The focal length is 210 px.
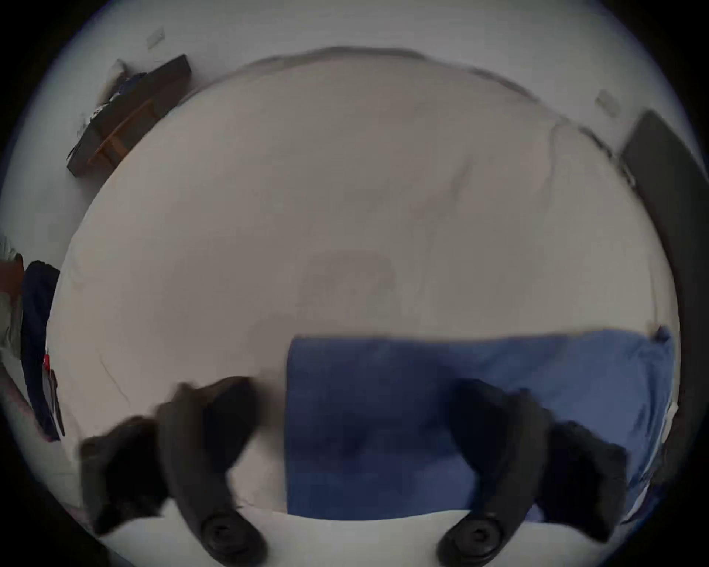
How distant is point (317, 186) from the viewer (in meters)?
0.141

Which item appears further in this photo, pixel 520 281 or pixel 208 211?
pixel 208 211

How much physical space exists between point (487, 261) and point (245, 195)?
181mm

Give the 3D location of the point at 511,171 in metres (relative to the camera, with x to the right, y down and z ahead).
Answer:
(0.162, -0.117, 0.156)

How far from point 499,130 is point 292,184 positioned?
291 millimetres

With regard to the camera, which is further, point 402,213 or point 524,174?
point 524,174

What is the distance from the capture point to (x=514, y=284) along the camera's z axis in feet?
0.361

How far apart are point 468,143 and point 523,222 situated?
0.110m

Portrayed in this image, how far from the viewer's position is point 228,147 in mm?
175

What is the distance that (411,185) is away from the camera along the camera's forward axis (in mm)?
141

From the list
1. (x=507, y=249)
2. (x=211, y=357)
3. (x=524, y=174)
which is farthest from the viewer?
(x=524, y=174)

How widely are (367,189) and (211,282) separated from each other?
0.122 m

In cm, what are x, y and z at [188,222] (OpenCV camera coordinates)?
(-13.8, -5.2, 13.5)

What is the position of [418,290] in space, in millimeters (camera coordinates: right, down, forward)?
(35, 3, 110)

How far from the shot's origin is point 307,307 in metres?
0.107

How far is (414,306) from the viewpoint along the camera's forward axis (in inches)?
4.19

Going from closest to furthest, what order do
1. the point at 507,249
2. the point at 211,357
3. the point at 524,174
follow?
the point at 211,357 < the point at 507,249 < the point at 524,174

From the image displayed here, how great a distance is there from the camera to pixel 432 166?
151 mm

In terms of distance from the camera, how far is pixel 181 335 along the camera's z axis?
0.100 metres

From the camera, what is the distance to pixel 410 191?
5.45 inches

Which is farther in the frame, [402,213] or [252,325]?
[402,213]

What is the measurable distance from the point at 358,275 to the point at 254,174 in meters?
0.131

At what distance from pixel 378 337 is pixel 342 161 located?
0.455 ft
